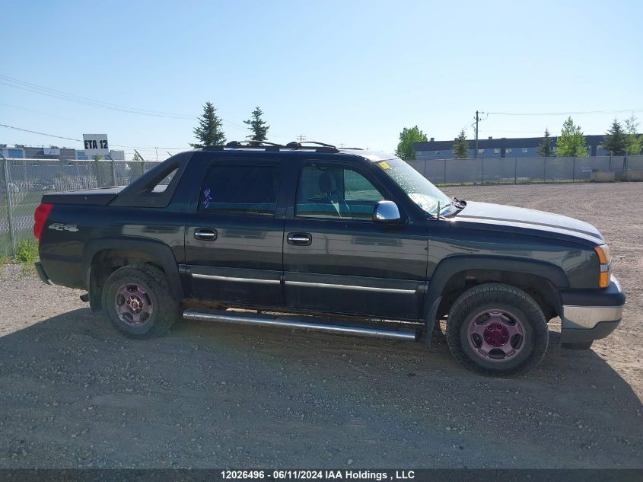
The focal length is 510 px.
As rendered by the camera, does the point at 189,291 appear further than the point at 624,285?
No

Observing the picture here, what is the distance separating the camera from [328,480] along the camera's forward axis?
9.82 ft

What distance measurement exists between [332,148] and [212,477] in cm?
298

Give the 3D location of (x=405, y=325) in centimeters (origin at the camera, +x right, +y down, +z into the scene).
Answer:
(85, 85, 517)

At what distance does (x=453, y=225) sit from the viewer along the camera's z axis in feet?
14.0

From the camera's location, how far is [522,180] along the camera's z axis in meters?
39.5

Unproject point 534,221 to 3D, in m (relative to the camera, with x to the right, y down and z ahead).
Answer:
(1.88, -0.17, 4.53)

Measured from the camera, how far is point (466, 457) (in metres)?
3.22

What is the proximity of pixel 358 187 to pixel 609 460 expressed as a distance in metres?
2.78

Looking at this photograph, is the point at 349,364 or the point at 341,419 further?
the point at 349,364

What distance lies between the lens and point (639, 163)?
4128 cm

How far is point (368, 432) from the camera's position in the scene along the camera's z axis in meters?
3.50

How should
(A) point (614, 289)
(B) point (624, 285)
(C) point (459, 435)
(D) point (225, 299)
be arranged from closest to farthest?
(C) point (459, 435) → (A) point (614, 289) → (D) point (225, 299) → (B) point (624, 285)

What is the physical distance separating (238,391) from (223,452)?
0.86 metres

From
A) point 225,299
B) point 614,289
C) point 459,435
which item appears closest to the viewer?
point 459,435

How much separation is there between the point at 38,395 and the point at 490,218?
13.1ft

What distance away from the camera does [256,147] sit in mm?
5195

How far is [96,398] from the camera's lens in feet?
13.1

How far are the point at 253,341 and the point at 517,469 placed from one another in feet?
9.32

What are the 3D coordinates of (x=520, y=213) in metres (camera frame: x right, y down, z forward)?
(1.92, -0.26, 4.94)

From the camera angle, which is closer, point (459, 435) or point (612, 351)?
point (459, 435)

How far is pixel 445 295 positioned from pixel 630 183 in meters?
36.9

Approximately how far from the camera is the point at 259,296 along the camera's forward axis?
4762 mm
